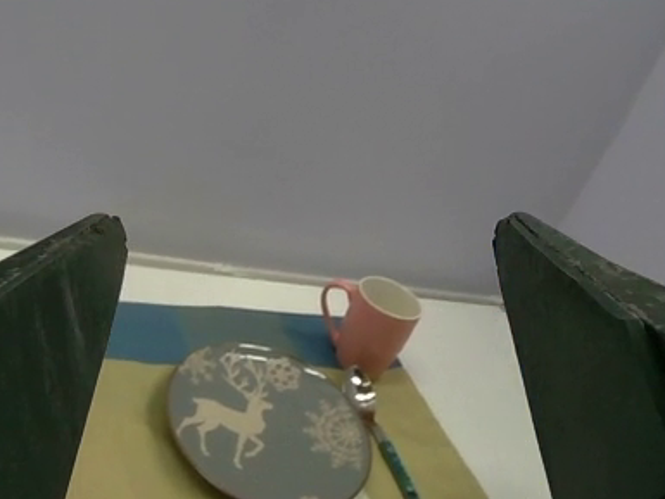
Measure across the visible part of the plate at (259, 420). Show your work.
Physical size ~ 20.6 cm
Edge pixels: (172, 382), (365, 479)
Size in pixels = sqrt((365 - 172)**2 + (479 - 382)**2) = 216 px
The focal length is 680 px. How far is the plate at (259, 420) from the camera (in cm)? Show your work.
Depth = focal length * physical size / size in pixels = 680 * 20.6 / 216 = 64.9 cm
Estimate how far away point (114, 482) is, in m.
0.542
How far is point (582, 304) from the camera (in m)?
0.099
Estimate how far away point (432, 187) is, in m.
0.990
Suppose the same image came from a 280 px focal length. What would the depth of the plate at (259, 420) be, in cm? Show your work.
Depth = focal length * physical size / size in pixels = 280 * 20.6 / 216 = 26.7 cm
